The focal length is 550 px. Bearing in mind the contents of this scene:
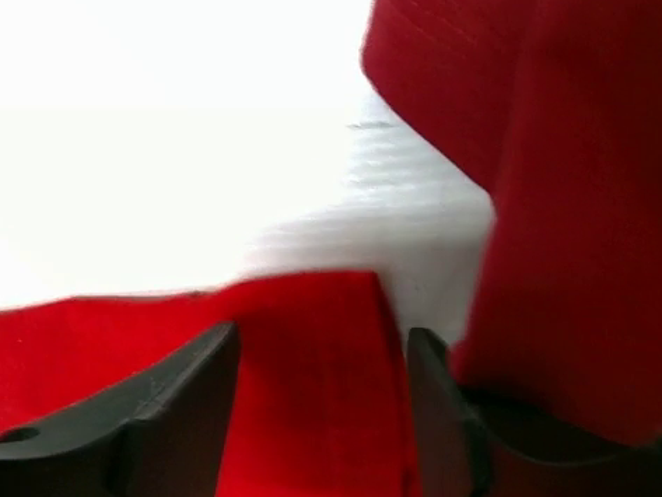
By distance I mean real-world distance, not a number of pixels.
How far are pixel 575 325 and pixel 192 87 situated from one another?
0.107 meters

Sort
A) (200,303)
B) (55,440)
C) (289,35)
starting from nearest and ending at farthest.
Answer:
(55,440)
(289,35)
(200,303)

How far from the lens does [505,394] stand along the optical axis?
4.32 inches

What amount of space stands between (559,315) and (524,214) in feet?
0.072

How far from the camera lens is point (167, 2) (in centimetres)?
13.6

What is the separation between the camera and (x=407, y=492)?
16.6 cm

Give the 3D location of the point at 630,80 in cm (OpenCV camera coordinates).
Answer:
(5.5, -3.1, 9.9)

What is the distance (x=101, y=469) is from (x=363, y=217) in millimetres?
93

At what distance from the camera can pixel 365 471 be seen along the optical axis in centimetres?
16.8

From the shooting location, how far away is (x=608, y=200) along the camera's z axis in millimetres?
106

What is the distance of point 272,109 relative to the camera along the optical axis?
0.139 meters

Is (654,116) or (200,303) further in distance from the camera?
(200,303)

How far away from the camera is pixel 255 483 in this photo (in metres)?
0.180

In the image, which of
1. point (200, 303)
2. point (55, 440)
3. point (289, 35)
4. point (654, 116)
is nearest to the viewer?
point (55, 440)

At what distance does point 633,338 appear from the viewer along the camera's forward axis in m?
0.110

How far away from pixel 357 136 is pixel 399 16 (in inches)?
1.22

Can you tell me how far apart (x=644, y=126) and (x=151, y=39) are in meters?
0.114

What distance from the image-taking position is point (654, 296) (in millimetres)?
110

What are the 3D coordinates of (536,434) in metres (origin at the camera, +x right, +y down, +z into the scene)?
(0.029, 0.026, 0.075)

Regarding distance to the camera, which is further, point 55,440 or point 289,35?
point 289,35

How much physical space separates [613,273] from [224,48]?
10.3 centimetres

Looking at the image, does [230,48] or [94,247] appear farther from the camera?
[94,247]

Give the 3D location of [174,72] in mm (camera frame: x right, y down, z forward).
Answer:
(-39, -44, 141)
